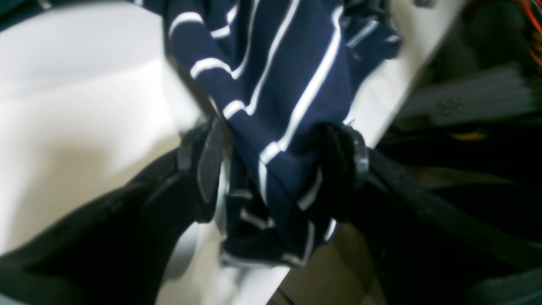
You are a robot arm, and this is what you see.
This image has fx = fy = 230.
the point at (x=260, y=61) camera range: 12 cm.
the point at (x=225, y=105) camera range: 11 cm.
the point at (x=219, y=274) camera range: 14 cm.
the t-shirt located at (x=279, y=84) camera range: 12 cm.
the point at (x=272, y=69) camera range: 12 cm.
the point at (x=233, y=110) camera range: 11 cm.
